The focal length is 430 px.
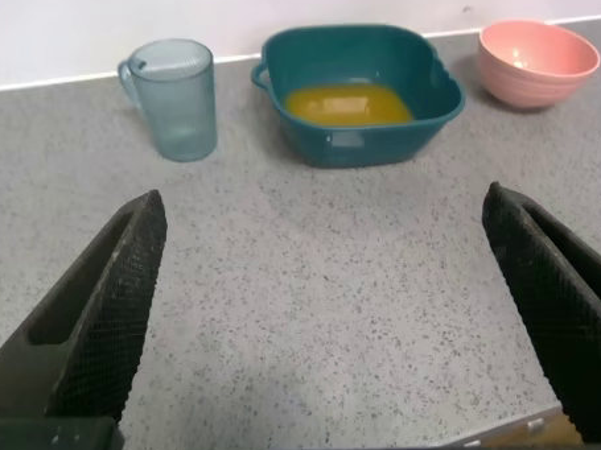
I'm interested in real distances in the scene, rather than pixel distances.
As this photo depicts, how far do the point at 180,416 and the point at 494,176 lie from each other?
1.335 ft

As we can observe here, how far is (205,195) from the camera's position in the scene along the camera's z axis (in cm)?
45.1

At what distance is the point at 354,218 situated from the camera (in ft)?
1.443

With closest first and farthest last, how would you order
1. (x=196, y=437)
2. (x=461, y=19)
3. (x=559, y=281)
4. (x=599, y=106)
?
(x=559, y=281)
(x=196, y=437)
(x=599, y=106)
(x=461, y=19)

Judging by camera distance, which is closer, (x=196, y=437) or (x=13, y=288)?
(x=196, y=437)

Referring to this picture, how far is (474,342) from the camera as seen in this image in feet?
1.170

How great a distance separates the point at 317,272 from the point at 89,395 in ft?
1.058

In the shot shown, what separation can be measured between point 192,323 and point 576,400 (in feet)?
1.020

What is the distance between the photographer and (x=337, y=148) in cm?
43.5

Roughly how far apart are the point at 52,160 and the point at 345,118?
0.353 m

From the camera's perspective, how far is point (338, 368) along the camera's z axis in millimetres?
338

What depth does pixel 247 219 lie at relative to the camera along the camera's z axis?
43.3 centimetres

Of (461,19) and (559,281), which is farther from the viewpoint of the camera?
(461,19)

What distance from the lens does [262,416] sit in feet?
1.027

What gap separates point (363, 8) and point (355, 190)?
339mm

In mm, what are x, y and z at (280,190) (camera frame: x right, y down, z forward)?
(-21, -37, 461)

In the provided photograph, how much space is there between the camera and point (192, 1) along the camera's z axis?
563 mm

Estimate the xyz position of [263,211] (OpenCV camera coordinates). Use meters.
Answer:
(-0.038, -0.014, 0.440)

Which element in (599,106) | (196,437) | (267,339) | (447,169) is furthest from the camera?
(599,106)

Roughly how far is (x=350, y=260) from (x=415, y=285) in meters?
0.063

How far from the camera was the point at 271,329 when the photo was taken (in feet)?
1.171

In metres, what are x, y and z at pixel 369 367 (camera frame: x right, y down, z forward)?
(0.054, 0.113, 0.340)

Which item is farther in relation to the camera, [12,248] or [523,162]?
[523,162]
